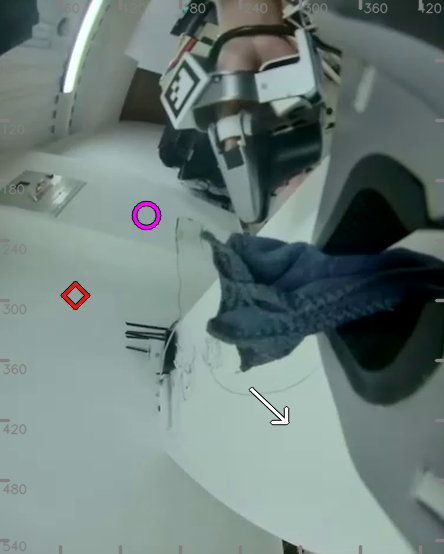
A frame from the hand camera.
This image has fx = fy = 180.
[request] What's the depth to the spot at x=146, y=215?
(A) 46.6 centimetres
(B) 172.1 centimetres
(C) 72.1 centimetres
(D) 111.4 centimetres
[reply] D
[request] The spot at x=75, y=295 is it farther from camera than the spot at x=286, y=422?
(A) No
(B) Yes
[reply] B
